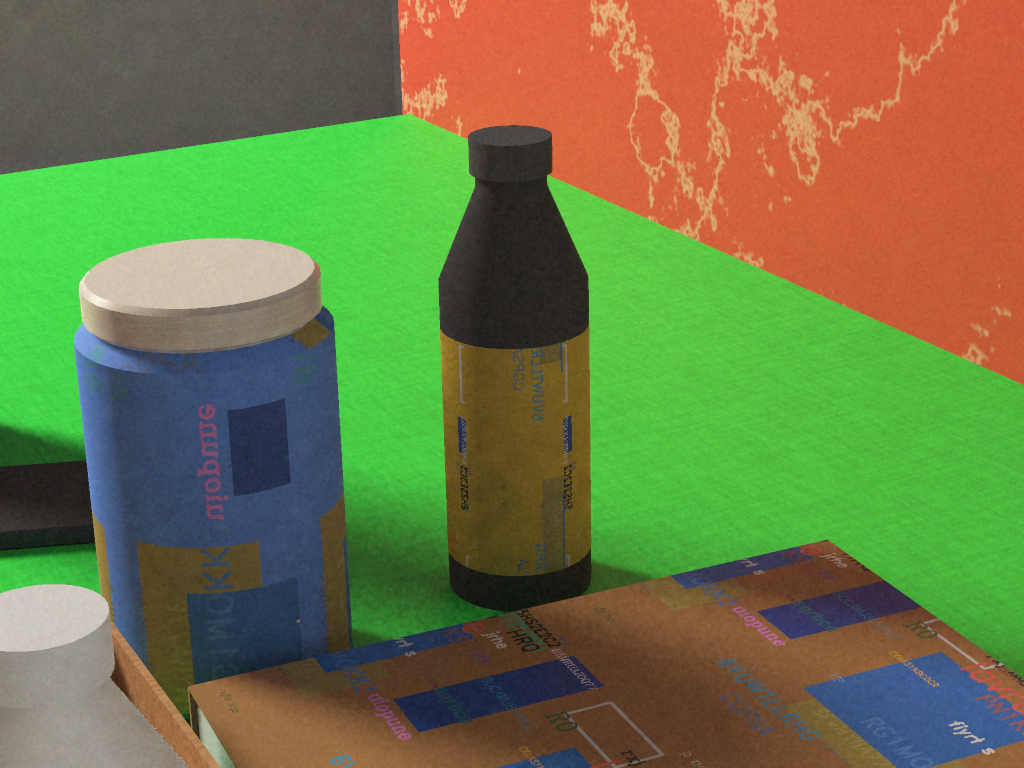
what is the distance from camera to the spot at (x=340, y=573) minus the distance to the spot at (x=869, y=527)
-4.8 inches.

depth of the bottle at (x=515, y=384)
28.3 inches.

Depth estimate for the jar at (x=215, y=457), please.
25.3 inches.

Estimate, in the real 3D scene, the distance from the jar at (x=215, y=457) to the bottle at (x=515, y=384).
4.9 inches.

